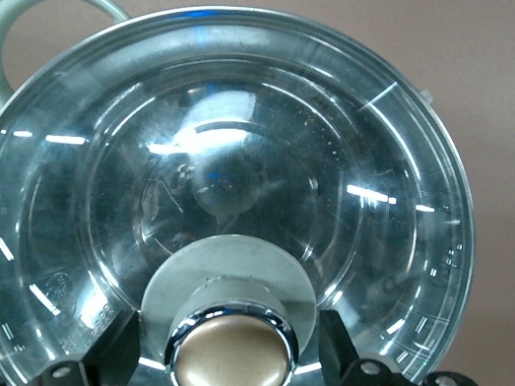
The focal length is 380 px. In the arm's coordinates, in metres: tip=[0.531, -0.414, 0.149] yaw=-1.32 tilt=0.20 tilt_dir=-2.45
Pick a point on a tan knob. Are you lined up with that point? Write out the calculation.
Tan knob: at (231, 365)
Spot straight below the gripper: (229, 324)
Offset right in the image ≈ 0.001 m
Offset up in the image ≈ 0.012 m, after correcting for the viewing angle (in raw pixels, the point is below the landing spot)
Image right, in the arm's axes = (cos(yaw), sin(yaw)) = (cos(-1.32), sin(-1.32)) = (0.248, -0.969)
Image up, in the arm's axes = (-sin(yaw), cos(yaw)) = (0.969, 0.248)
Move = offset right × image right + offset up × image up = 0.001 × (0.248, -0.969) + 0.012 × (0.969, 0.248) = (0.012, 0.002) m
Goal = tip + move = (0.531, -0.414) + (0.012, 0.002) = (0.543, -0.412) m
Distance to move = √(0.012² + 0.002²) = 0.012 m
Lined up (within 0.02 m)? 0.012 < 0.02, so yes
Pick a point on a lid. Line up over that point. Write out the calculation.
Lid: at (187, 126)
Spot straight below the gripper: (229, 324)
Offset right in the image ≈ -0.016 m
Offset up in the image ≈ 0.078 m
Image right, in the arm's axes = (cos(yaw), sin(yaw)) = (cos(-1.32), sin(-1.32)) = (0.248, -0.969)
Image up, in the arm's axes = (-sin(yaw), cos(yaw)) = (0.969, 0.248)
Move = offset right × image right + offset up × image up = -0.016 × (0.248, -0.969) + 0.078 × (0.969, 0.248) = (0.072, 0.035) m
Goal = tip + move = (0.531, -0.414) + (0.072, 0.035) = (0.603, -0.379) m
Distance to move = √(0.072² + 0.035²) = 0.080 m
Lined up already (within 0.02 m)? 0.080 ≥ 0.02, so no
